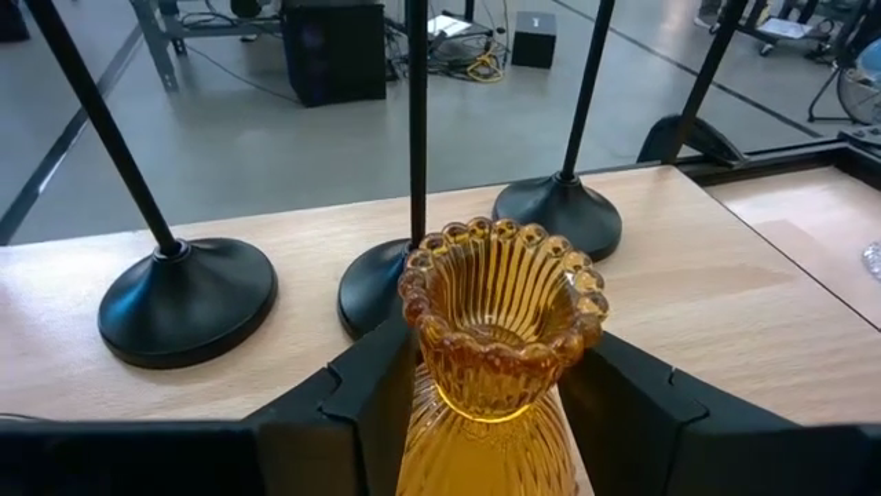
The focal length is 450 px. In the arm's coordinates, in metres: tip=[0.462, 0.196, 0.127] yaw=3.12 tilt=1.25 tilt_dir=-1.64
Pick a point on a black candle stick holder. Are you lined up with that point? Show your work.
Black candle stick holder: pixel (368, 301)
Spot straight below the gripper: (485, 330)
Gap right in the image: about -0.035 m
Gap up in the image: about 0.061 m
Image right, in the arm's axes = (cos(yaw), sin(yaw)) = (cos(3.12), sin(3.12)) = (-1.000, 0.022)
Image up, in the arm's axes = (-sin(yaw), cos(yaw)) = (-0.022, -1.000)
Move = gap right * image right + gap up * image up = -0.035 * (-1.000, 0.022) + 0.061 * (-0.022, -1.000) = (0.034, -0.062) m
Target = tip + move = (0.462, 0.196) + (0.034, -0.062) = (0.496, 0.134) m
Distance to move = sqrt(0.034^2 + (-0.062)^2) = 0.071 m
Lined up (within 0.02 m)? 0.071 >= 0.02, so no
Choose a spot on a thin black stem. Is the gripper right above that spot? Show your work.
Thin black stem: pixel (582, 94)
Spot straight below the gripper: (485, 330)
Gap right in the image: about 0.060 m
Gap up in the image: about 0.156 m
Image right, in the arm's axes = (cos(yaw), sin(yaw)) = (cos(3.12), sin(3.12)) = (-1.000, 0.022)
Image up, in the arm's axes = (-sin(yaw), cos(yaw)) = (-0.022, -1.000)
Move = gap right * image right + gap up * image up = 0.060 * (-1.000, 0.022) + 0.156 * (-0.022, -1.000) = (-0.063, -0.155) m
Target = tip + move = (0.462, 0.196) + (-0.063, -0.155) = (0.399, 0.041) m
Distance to move = sqrt((-0.063)^2 + (-0.155)^2) = 0.167 m
Lined up (within 0.02 m)? 0.167 >= 0.02, so no
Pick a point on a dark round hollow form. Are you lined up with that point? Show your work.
Dark round hollow form: pixel (187, 302)
Spot straight below the gripper: (485, 330)
Gap right in the image: about -0.104 m
Gap up in the image: about 0.049 m
Image right, in the arm's axes = (cos(yaw), sin(yaw)) = (cos(3.12), sin(3.12)) = (-1.000, 0.022)
Image up, in the arm's axes = (-sin(yaw), cos(yaw)) = (-0.022, -1.000)
Move = gap right * image right + gap up * image up = -0.104 * (-1.000, 0.022) + 0.049 * (-0.022, -1.000) = (0.103, -0.051) m
Target = tip + move = (0.462, 0.196) + (0.103, -0.051) = (0.565, 0.145) m
Distance to move = sqrt(0.103^2 + (-0.051)^2) = 0.115 m
Lined up (within 0.02 m)? 0.115 >= 0.02, so no
